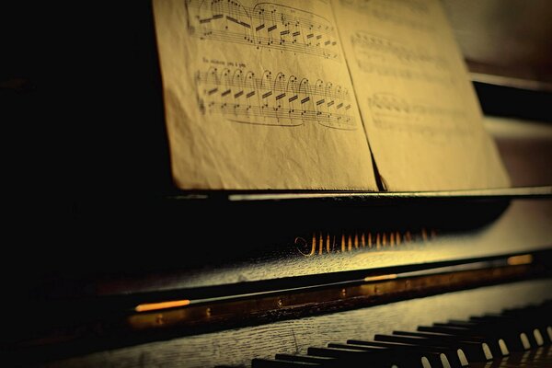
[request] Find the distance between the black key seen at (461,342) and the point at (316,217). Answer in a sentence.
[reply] The actual distance between the black key seen at (461,342) and the point at (316,217) is close to 16.6cm.
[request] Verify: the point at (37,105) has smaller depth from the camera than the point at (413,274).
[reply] Yes
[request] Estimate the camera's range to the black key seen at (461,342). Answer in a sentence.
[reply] In camera coordinates, the black key seen at (461,342) has a depth of 79.9cm.
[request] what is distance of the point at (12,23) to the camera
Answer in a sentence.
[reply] The camera sees the point at (12,23) at a depth of 76.0cm.
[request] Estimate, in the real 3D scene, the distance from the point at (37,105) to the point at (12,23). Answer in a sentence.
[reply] A string stretched from the point at (37,105) to the point at (12,23) would measure 7.2cm.
